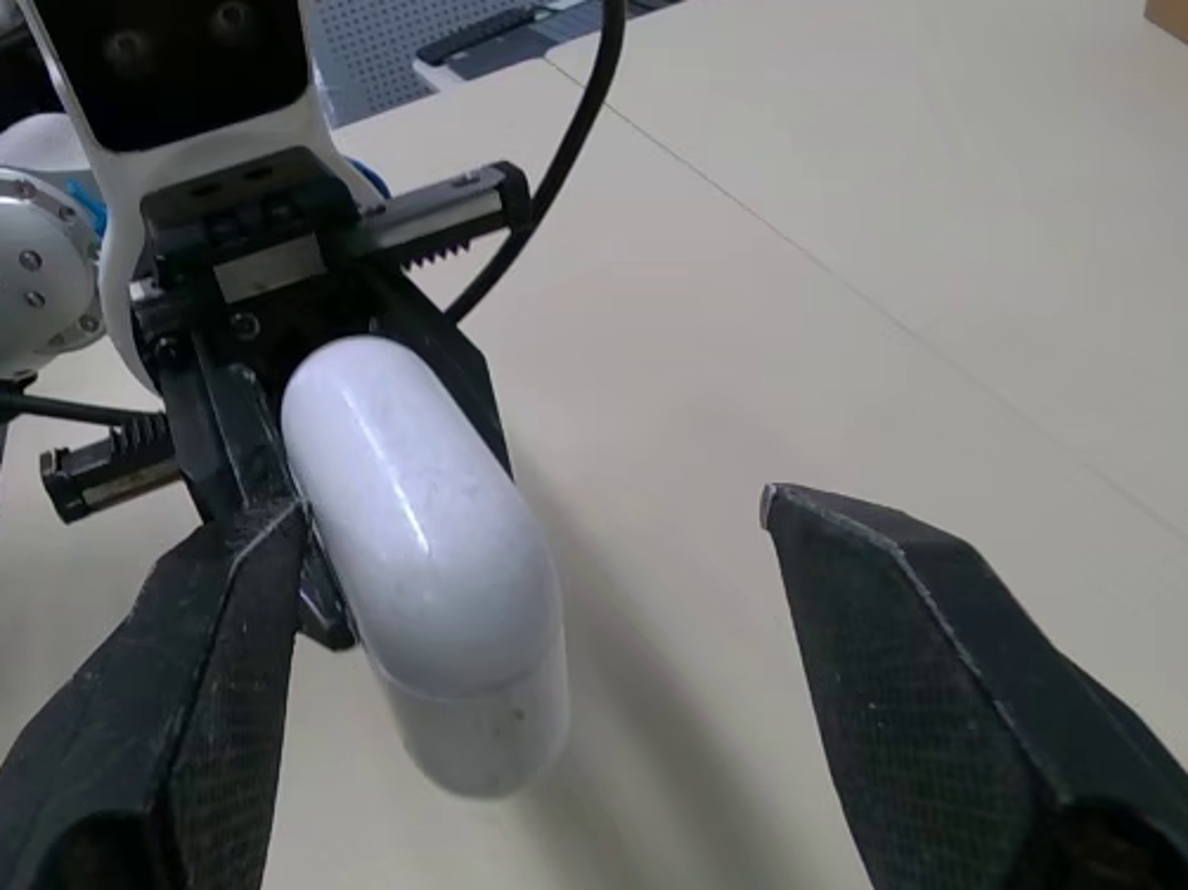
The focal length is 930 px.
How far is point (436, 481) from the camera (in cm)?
9.5
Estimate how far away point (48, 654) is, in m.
0.35
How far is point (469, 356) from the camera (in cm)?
15.6
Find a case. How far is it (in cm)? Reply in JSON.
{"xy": [412, 566], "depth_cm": 8.9}
